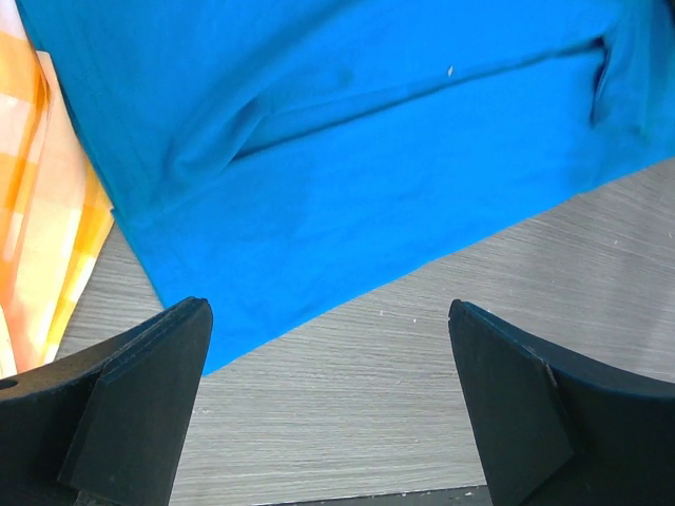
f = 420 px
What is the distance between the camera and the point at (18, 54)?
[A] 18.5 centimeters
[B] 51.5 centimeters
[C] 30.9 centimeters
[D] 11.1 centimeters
[A] 18.5 centimeters
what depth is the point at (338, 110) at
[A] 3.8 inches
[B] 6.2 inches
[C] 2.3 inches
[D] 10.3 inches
[D] 10.3 inches
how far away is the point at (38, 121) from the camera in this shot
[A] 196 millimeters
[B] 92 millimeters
[A] 196 millimeters
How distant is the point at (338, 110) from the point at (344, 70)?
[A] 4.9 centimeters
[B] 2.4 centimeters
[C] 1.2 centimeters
[B] 2.4 centimeters
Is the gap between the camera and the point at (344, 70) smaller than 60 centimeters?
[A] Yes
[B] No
[A] Yes
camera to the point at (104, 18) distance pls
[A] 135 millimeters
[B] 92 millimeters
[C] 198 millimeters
[C] 198 millimeters
